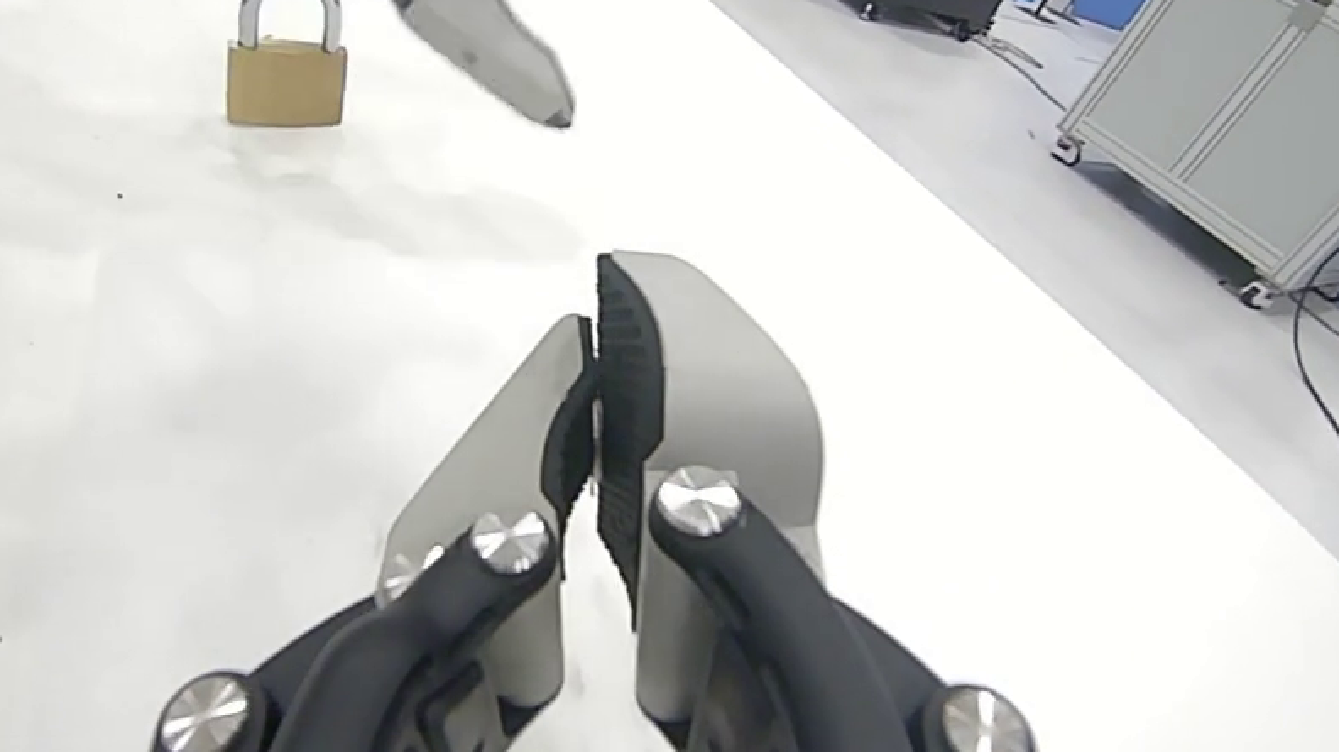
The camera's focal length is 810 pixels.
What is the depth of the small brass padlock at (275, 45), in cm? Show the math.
True size ~ 4.2 cm
Opposite edges: (232, 44), (342, 49)
Size in the image = sqrt((342 - 232)**2 + (49 - 44)**2) = 110 px
Distance = focal length * true size / size in the image = 810 * 4.2 / 110 = 30.9 cm
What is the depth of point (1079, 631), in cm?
23.5
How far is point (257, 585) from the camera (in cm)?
18.0
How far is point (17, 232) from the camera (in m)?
0.247
